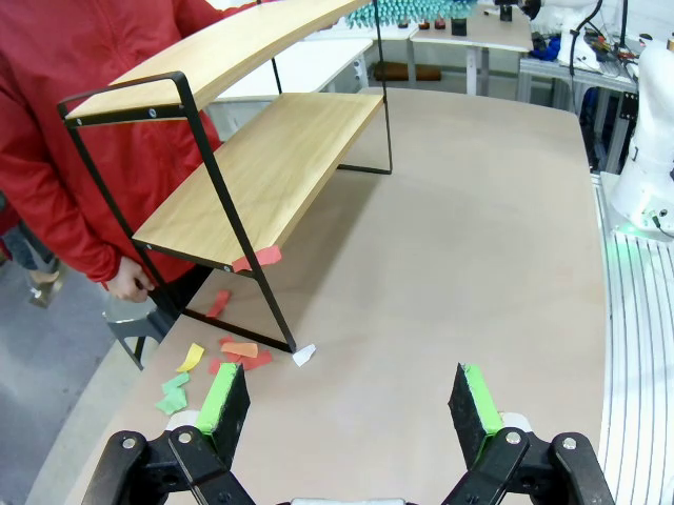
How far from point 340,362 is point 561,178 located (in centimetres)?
54.6

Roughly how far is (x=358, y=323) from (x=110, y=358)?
172.6 centimetres

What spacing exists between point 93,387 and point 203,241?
170.5 centimetres

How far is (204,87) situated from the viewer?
0.814 feet

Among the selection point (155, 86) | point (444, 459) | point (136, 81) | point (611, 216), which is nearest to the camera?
point (136, 81)

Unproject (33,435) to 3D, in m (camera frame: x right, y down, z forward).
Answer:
(-1.604, 0.915, 1.359)

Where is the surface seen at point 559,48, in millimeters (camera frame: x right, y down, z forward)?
(1104, -1066, 1505)

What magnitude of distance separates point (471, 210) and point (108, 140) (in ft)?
2.032

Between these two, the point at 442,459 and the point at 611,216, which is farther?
the point at 611,216

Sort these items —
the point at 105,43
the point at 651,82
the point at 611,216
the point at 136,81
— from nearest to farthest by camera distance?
the point at 136,81, the point at 105,43, the point at 651,82, the point at 611,216

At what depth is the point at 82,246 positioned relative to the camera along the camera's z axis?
586mm

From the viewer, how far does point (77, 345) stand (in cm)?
173.5

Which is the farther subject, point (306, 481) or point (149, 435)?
point (149, 435)

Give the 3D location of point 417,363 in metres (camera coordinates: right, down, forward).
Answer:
(0.092, 0.127, 0.448)

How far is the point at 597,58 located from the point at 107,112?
2152mm

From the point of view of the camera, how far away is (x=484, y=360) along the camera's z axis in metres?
0.436

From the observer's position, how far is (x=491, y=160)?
706 mm

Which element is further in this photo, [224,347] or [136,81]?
[224,347]

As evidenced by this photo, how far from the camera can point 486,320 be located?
473mm

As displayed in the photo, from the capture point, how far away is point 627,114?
143.8cm

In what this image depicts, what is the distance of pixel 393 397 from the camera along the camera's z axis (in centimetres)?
42.3

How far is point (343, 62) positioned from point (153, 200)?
3.058 ft

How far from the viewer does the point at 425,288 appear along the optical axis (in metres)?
0.522
